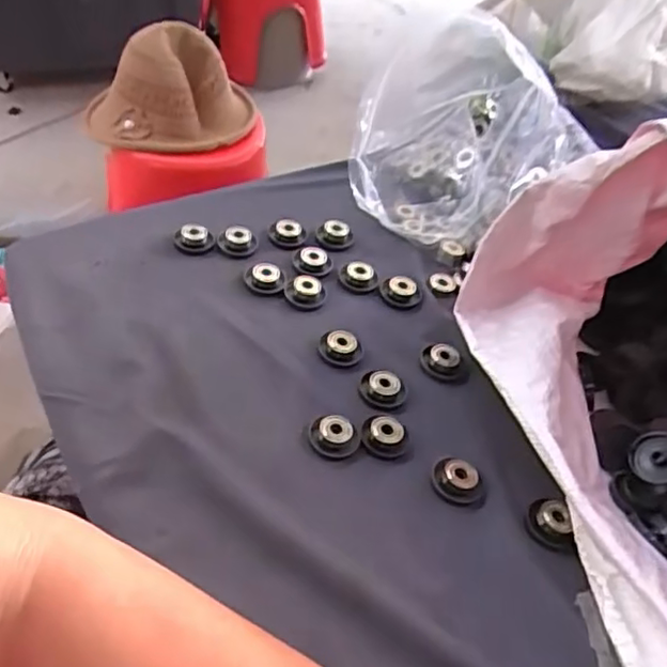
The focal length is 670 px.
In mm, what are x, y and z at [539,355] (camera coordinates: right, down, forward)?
(134, 15, 460)

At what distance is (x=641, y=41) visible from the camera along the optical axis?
2.359ft

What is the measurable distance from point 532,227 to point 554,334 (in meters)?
0.08

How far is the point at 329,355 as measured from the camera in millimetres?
495

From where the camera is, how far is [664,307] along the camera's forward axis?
56.4 cm

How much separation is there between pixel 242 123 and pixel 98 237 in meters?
0.65

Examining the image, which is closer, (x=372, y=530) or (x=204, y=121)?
(x=372, y=530)

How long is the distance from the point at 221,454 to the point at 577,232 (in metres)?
0.28

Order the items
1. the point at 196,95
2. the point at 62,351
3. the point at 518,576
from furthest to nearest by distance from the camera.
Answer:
the point at 196,95, the point at 62,351, the point at 518,576

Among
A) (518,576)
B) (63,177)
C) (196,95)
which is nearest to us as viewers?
(518,576)

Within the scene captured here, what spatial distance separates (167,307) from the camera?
49.8 cm

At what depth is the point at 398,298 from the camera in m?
0.55

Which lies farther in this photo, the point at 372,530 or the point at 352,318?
the point at 352,318

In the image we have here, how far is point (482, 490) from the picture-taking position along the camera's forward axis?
1.407ft

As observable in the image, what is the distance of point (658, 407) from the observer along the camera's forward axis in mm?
513

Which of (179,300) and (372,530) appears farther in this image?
(179,300)

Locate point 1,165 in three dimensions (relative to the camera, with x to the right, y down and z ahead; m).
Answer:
(-0.721, -0.366, 1.390)

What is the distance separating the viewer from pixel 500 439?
47.0 centimetres

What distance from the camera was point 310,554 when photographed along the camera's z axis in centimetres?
38.1

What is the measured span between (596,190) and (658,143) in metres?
0.04

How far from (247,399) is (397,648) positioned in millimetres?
183

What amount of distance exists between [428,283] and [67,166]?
3.436ft

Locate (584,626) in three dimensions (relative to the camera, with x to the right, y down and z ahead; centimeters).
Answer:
(13.6, 16.2, 37.9)
